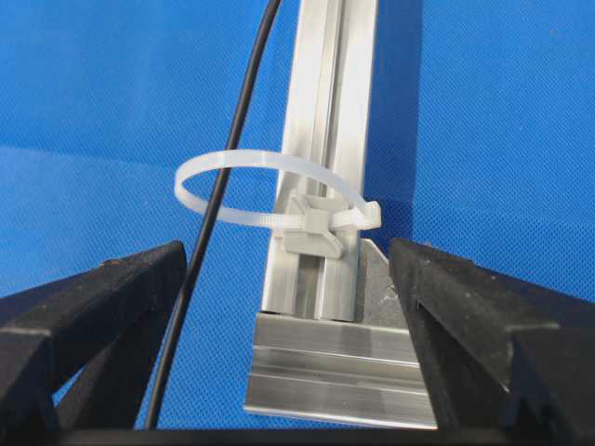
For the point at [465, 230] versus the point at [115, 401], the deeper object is the point at [465, 230].
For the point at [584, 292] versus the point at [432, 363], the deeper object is the point at [584, 292].
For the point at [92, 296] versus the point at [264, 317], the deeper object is the point at [264, 317].
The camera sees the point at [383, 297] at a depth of 19.8 centimetres.
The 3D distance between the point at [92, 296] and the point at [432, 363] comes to 7.1 centimetres.
